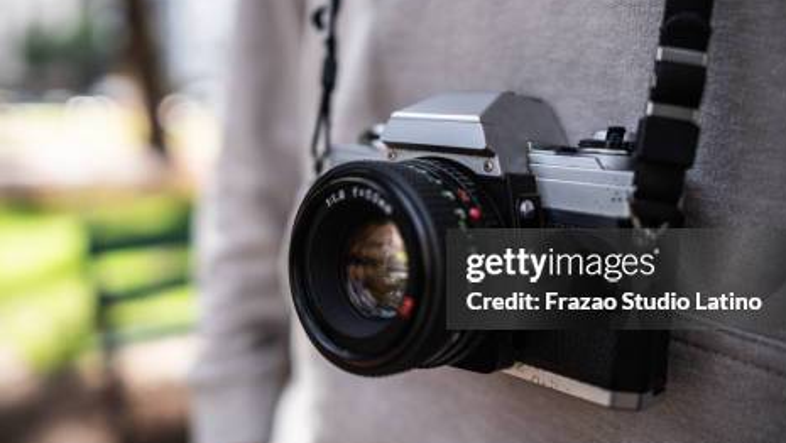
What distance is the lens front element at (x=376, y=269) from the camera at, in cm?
~29.8 cm

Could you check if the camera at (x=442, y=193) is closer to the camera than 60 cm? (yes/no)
Yes

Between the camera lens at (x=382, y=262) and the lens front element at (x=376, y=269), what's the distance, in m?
~0.003 m

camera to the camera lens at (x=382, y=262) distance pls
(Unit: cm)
~29.6 cm

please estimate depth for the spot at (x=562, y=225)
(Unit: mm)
~277 mm

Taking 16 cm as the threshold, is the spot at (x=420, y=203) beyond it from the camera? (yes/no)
Yes

